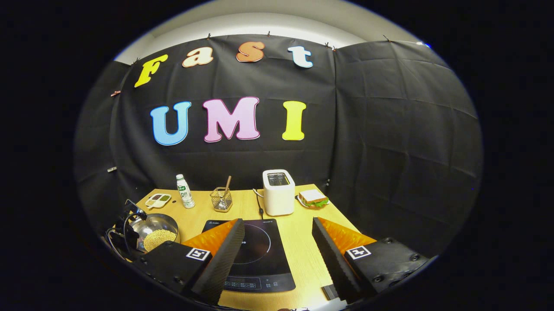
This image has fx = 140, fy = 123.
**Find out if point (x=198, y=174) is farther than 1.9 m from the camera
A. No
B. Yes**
A

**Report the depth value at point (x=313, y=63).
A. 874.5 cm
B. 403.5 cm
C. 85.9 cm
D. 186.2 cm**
C

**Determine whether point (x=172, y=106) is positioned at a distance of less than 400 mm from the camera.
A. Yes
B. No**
B

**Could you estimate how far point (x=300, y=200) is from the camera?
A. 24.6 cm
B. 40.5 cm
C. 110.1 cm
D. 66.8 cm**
D

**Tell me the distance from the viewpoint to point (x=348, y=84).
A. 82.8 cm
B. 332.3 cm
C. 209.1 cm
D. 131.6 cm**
A

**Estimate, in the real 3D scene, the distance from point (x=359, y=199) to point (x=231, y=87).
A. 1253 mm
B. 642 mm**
A

